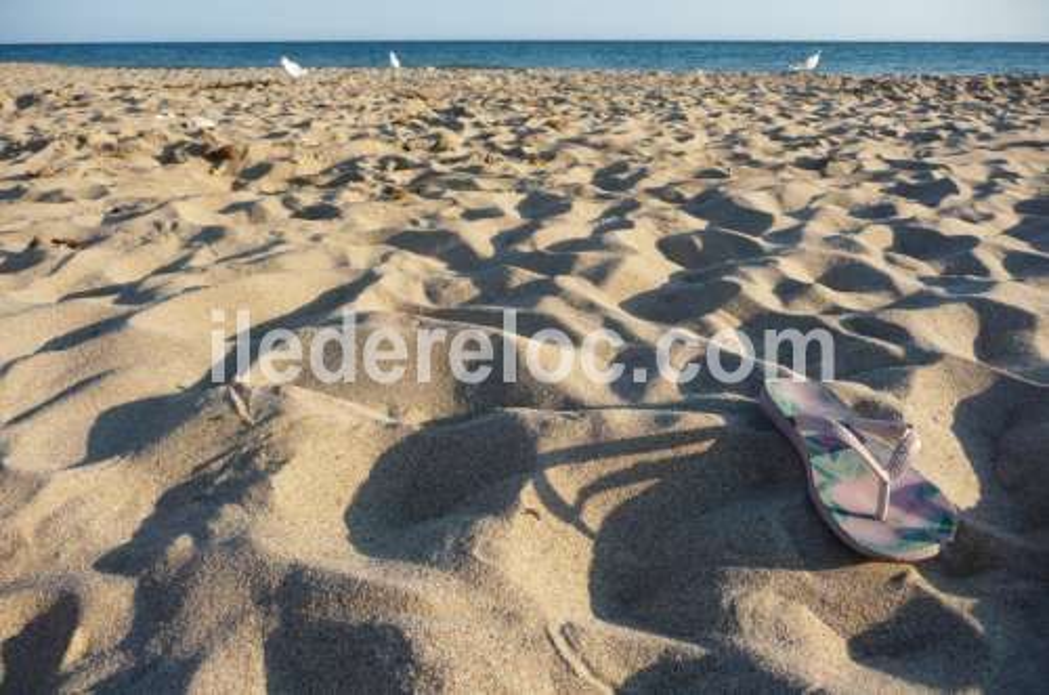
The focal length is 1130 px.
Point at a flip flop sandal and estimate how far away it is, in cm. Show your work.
Position in the image: (863, 475)
Opposite edges: (773, 381), (938, 553)
Size in pixels = √((938 − 773)² + (553 − 381)²) = 238 px
True size ≈ 20.0 cm
Distance = focal length × true size ÷ size in pixels = 1130 × 20.0 ÷ 238 = 95.0 cm
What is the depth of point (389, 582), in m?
0.81
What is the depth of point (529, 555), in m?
0.86
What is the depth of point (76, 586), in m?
0.82
